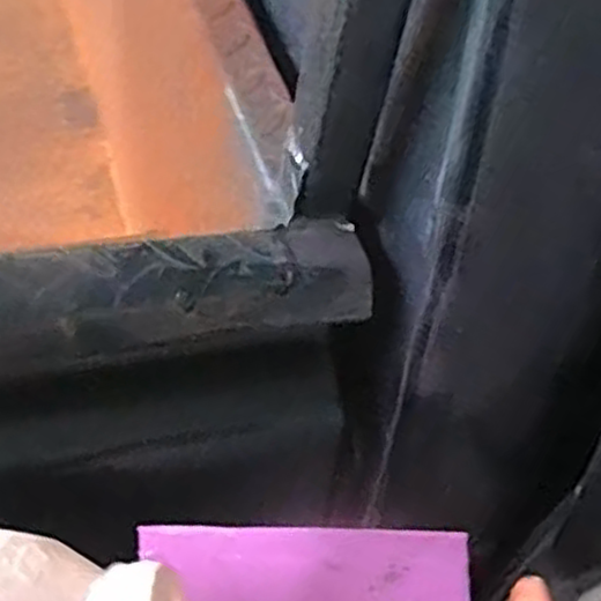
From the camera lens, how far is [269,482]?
0.512m

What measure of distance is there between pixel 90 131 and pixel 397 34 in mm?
878

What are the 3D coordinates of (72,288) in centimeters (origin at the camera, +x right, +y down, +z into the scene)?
(-10.7, -0.6, 39.7)

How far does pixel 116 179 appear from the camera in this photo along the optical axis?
1.114 meters

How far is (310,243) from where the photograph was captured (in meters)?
0.444

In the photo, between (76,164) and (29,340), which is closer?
(29,340)

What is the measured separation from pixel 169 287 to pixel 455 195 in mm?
142

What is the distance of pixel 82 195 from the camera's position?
1.094m

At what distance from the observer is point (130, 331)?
414mm

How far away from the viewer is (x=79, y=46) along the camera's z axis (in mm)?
1294

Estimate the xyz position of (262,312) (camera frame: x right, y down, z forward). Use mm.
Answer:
(-19, 6, 430)

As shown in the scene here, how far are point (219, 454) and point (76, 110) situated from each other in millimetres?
849

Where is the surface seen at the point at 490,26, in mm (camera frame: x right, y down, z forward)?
(78, -112, 377)

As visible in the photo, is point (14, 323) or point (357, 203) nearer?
point (14, 323)

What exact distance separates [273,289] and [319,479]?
5.92 inches

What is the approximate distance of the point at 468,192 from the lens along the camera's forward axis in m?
0.416

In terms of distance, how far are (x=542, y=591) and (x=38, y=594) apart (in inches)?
8.30

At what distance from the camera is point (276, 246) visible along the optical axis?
0.440m

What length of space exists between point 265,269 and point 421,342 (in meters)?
0.095

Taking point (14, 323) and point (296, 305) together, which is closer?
point (14, 323)

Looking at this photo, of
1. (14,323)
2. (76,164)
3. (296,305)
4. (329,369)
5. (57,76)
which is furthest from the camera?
(57,76)

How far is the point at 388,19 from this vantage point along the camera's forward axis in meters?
0.380

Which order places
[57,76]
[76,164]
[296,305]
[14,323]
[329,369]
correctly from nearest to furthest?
[14,323] < [296,305] < [329,369] < [76,164] < [57,76]
